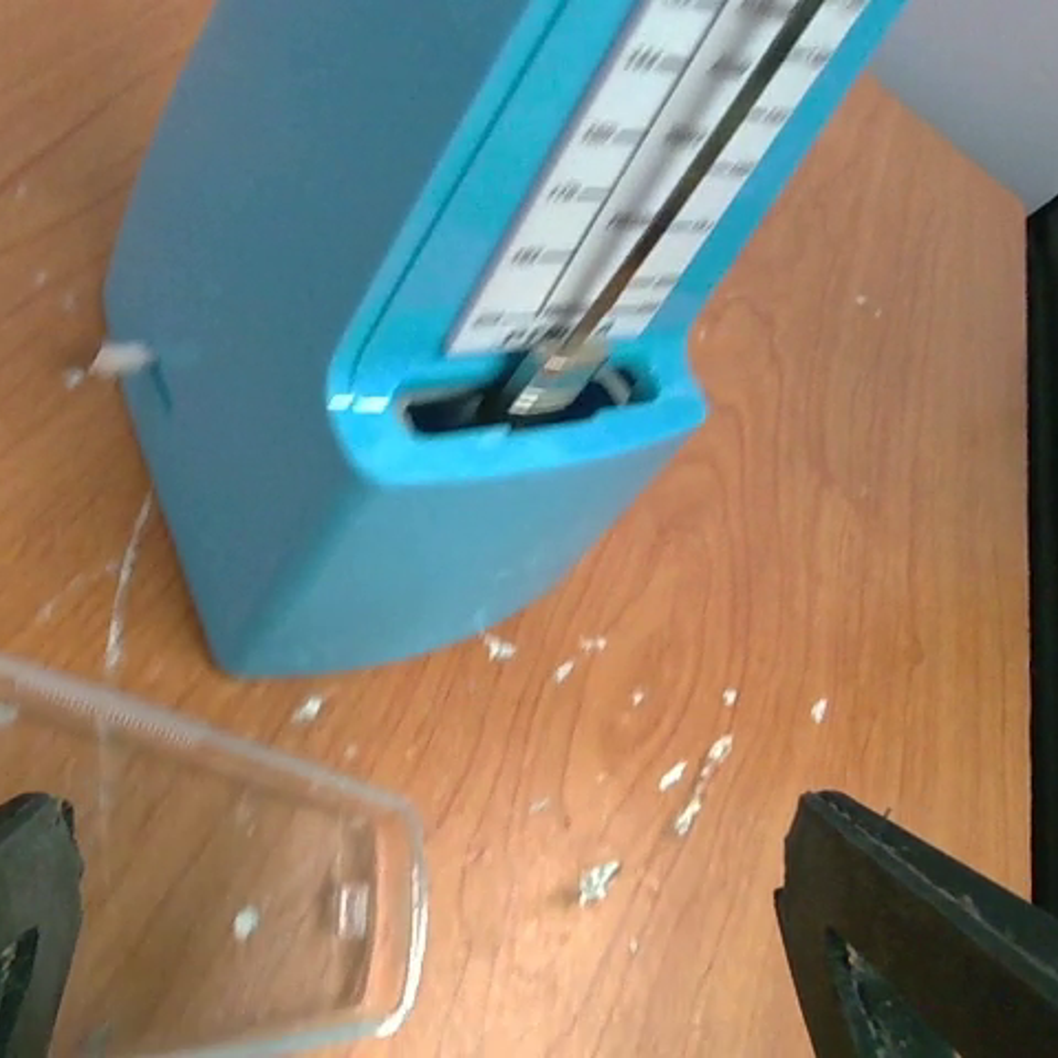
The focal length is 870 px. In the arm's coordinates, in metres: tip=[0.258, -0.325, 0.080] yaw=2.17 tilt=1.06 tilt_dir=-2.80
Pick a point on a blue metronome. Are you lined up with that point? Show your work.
Blue metronome: at (430, 236)
Going straight down, the gripper lands at: (258, 930)
Error right in the picture ≈ -0.011 m (as if seen from straight overhead; perspective puts the point's pixel right of the landing spot)
Error up in the picture ≈ 0.069 m
Picture right, in the arm's axes = (cos(yaw), sin(yaw)) = (cos(2.17), sin(2.17)) = (-0.564, 0.826)
Picture up, in the arm's axes = (-sin(yaw), cos(yaw)) = (-0.826, -0.564)
Move = error right × picture right + error up × picture up = -0.011 × (-0.564, 0.826) + 0.069 × (-0.826, -0.564) = (-0.051, -0.048) m
New position = tip + move = (0.258, -0.325) + (-0.051, -0.048) = (0.207, -0.373) m
Length of the move = √((-0.051)² + (-0.048)²) = 0.070 m
Lined up (within 0.02 m)? 0.070 ≥ 0.02, so no
